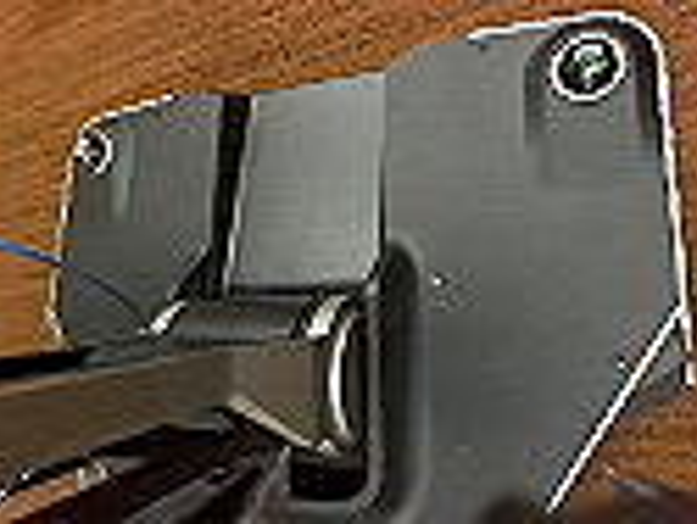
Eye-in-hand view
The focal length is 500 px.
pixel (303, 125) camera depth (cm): 55.6
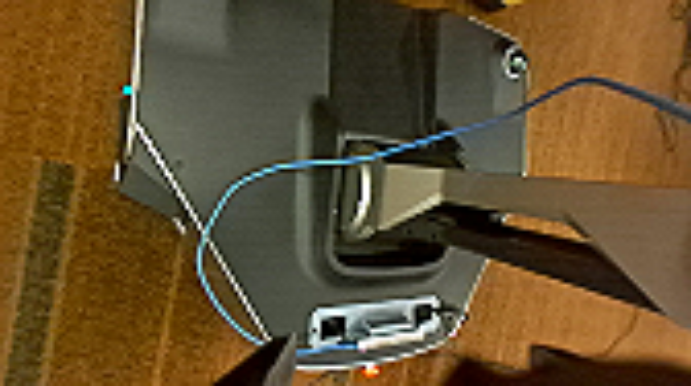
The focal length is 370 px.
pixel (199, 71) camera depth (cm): 42.6
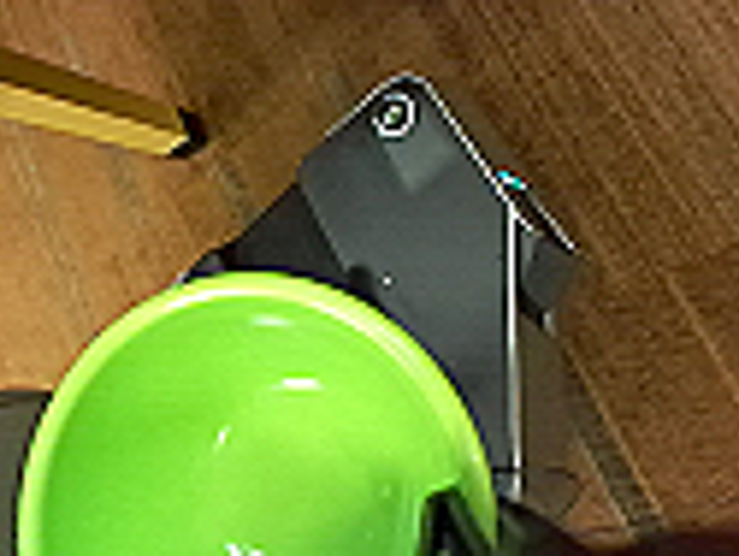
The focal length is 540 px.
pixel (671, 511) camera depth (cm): 78.3
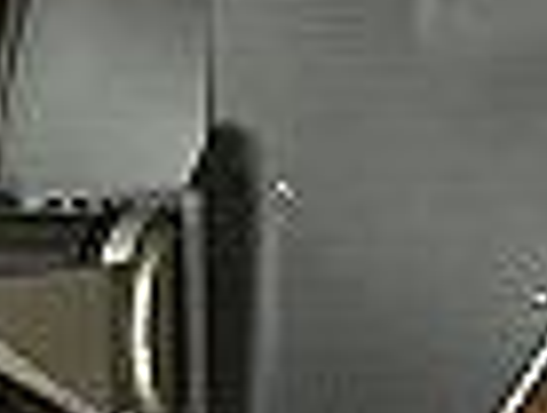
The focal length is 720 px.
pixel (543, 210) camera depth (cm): 39.5
